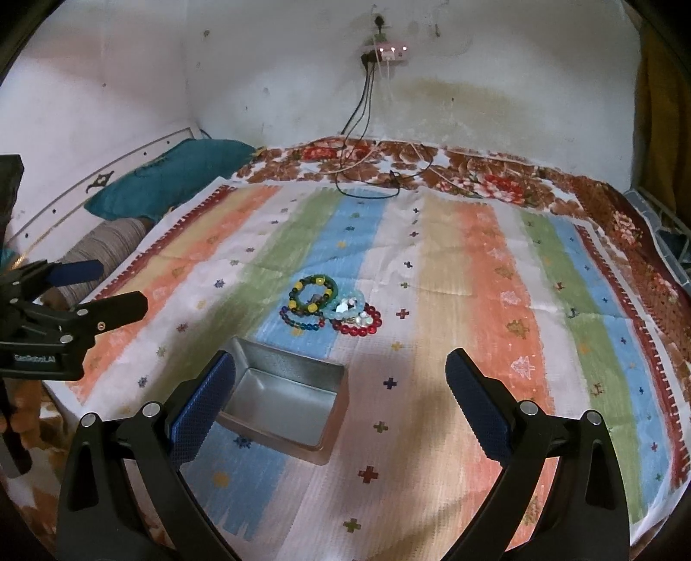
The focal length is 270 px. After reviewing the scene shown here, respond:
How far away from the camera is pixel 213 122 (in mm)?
1024

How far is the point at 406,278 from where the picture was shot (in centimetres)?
43.7

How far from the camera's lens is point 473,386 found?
3.37 inches

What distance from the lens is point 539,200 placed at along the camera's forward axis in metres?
0.655

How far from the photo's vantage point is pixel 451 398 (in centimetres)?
27.6

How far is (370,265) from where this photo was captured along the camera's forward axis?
0.471 meters

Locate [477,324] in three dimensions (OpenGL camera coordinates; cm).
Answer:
(19.6, -6.3, -35.6)

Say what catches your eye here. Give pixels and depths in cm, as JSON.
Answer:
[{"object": "teal pillow", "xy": [173, 181], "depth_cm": 71.5}]

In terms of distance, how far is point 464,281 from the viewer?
0.426 metres

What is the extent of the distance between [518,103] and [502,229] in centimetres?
59.0

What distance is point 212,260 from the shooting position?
20.18 inches

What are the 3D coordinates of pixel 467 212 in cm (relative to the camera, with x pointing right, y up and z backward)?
(31.5, 17.8, -62.1)

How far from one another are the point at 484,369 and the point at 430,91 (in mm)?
927

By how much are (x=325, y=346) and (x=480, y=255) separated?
1.160ft

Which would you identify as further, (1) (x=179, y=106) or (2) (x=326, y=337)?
(1) (x=179, y=106)

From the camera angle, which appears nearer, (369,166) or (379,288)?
(379,288)

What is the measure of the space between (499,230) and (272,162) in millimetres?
832

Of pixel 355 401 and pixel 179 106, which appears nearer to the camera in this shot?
pixel 355 401
